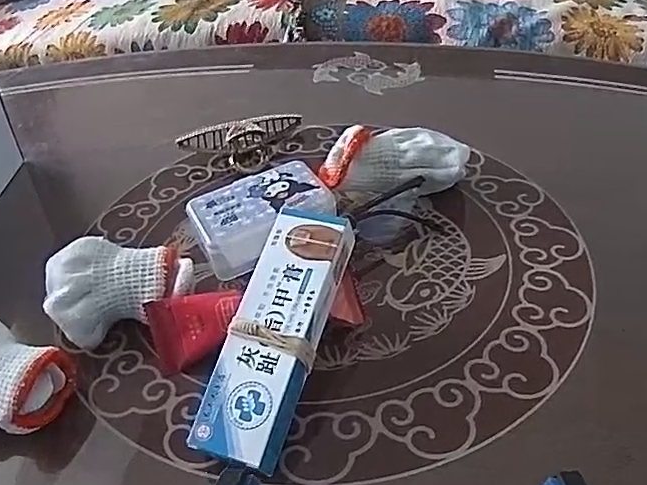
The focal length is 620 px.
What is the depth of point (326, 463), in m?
0.307
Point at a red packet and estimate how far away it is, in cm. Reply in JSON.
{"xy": [187, 323], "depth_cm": 33.8}
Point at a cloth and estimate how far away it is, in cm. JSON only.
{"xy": [98, 283], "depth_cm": 34.0}
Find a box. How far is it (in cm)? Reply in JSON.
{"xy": [232, 220], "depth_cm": 38.3}
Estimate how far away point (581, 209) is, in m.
0.441
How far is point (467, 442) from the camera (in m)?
0.314
